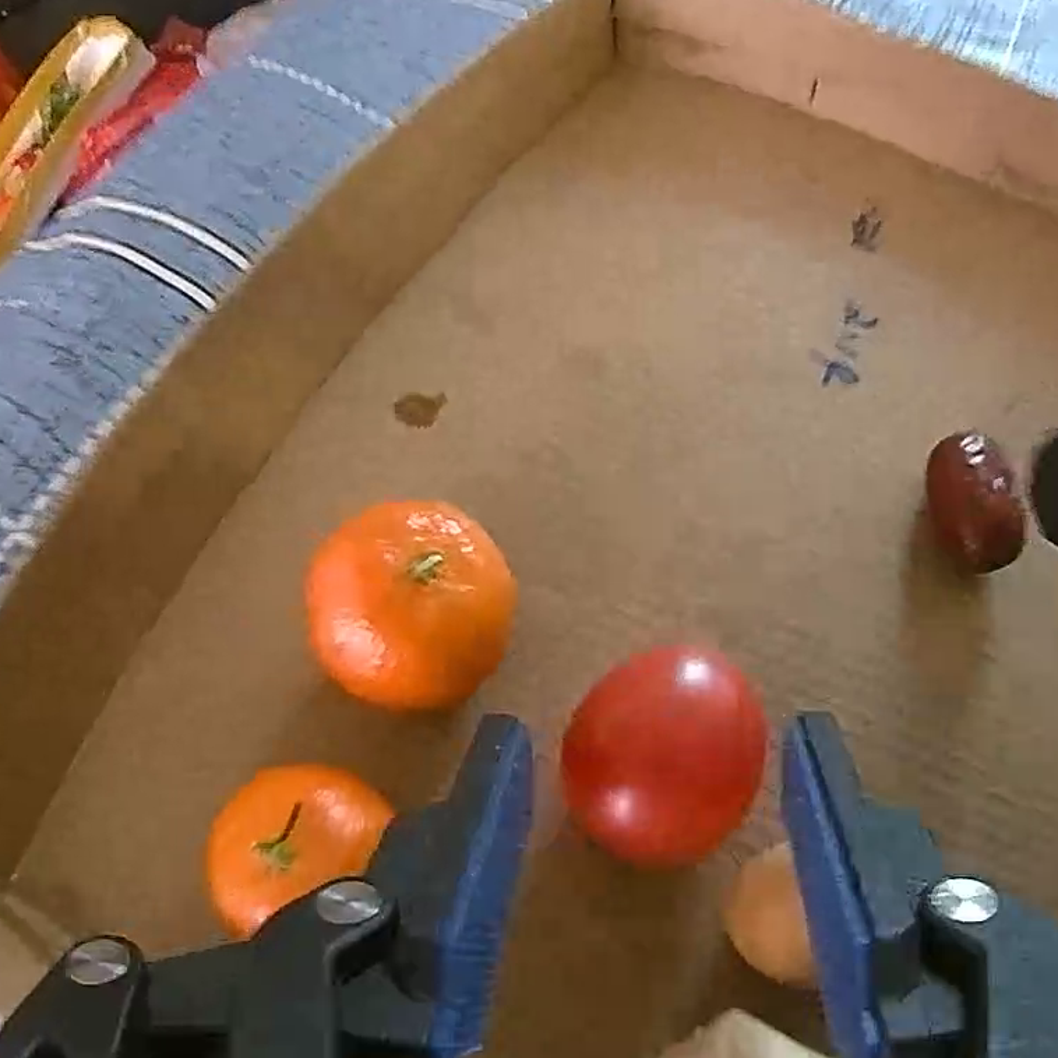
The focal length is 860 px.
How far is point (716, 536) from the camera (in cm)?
17.3
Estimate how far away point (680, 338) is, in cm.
19.7
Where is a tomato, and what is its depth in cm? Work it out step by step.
Location: (662, 757)
Opposite edges: (588, 837), (741, 674)
Apparent size = √((741 − 588)² + (837 − 674)²) = 224 px
Actual size ≈ 3.5 cm
Distance = focal length × actual size ÷ apparent size = 860 × 3.5 ÷ 224 = 13.4 cm
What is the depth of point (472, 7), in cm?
25.7
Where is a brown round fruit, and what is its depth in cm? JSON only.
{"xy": [972, 492], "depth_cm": 16.5}
